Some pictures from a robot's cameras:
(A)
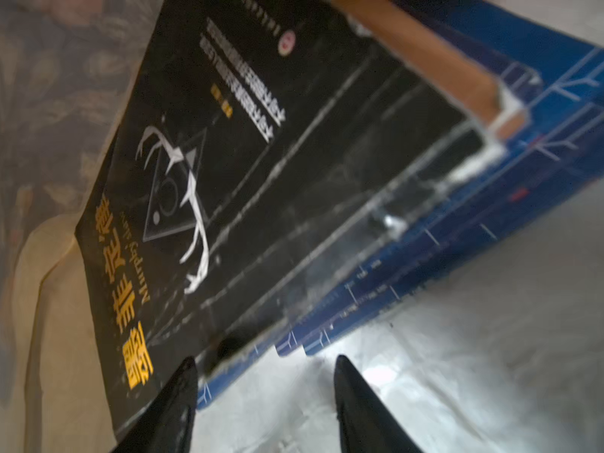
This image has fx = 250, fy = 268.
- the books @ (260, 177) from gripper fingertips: 2.6 inches
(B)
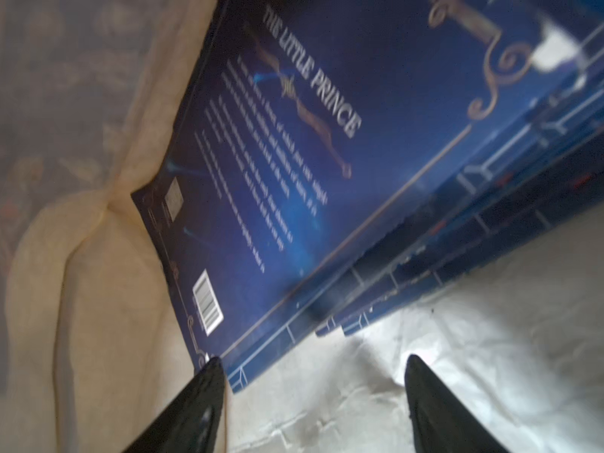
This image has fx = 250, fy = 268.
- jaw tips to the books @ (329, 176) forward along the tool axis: 1.5 inches
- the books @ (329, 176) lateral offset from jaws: right: 0.2 inches
